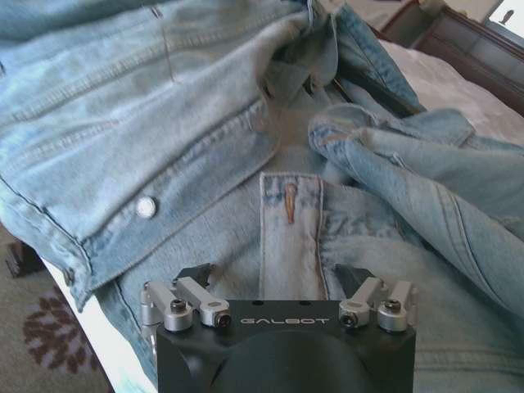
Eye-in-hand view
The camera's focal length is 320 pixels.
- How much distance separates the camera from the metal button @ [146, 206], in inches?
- approx. 9.1 inches
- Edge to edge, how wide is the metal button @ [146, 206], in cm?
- approx. 1.6 centimetres
